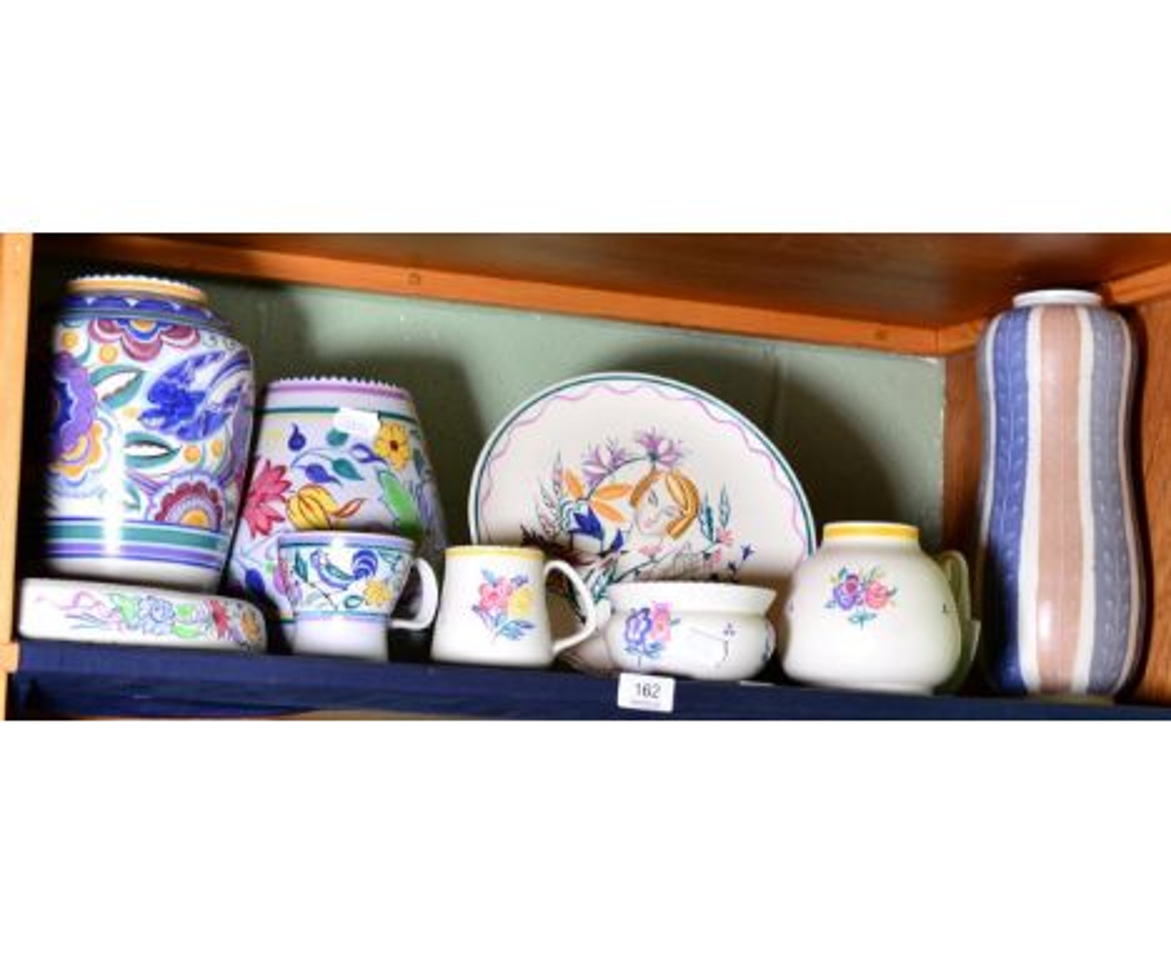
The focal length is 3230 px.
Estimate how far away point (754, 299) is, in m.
2.711
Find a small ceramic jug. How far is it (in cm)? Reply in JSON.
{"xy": [879, 614], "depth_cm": 240.9}
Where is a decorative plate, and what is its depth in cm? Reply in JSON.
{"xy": [639, 489], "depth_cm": 252.9}
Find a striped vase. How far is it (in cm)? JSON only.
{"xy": [1057, 501], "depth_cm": 254.1}
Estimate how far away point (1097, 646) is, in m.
2.520
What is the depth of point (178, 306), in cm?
232.5
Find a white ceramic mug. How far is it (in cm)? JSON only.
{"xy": [504, 609], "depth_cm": 234.6}
